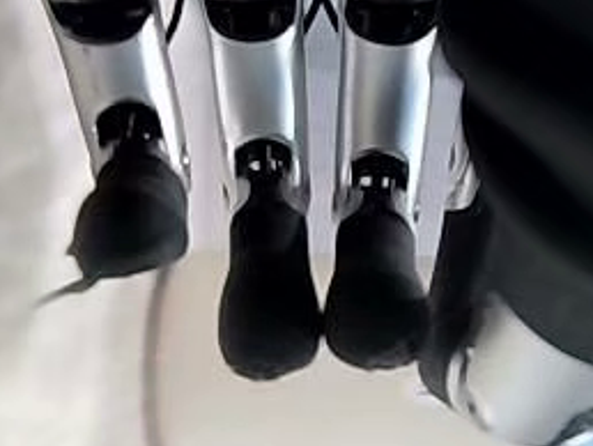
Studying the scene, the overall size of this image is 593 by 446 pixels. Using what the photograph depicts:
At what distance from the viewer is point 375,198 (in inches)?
5.64

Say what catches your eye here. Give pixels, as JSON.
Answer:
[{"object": "cup", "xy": [322, 433]}]

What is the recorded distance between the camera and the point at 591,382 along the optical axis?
8.8 cm

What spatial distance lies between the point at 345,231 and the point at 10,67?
6.9 centimetres

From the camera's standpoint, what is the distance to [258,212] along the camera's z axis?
14.2 cm

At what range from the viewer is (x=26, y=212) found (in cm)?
14.5

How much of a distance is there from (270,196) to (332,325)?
3.2 cm

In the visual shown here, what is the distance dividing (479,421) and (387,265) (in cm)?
3.2

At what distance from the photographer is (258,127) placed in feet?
0.489

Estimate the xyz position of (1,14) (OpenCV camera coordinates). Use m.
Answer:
(-0.052, -0.036, 0.134)

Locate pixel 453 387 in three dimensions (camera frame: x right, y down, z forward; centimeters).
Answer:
(2.6, 2.7, 11.6)

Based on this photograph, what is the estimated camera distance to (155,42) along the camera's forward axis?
0.128 metres

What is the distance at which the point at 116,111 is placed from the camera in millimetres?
128

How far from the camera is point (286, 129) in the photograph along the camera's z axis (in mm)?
152

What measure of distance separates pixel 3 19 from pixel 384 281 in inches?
3.24
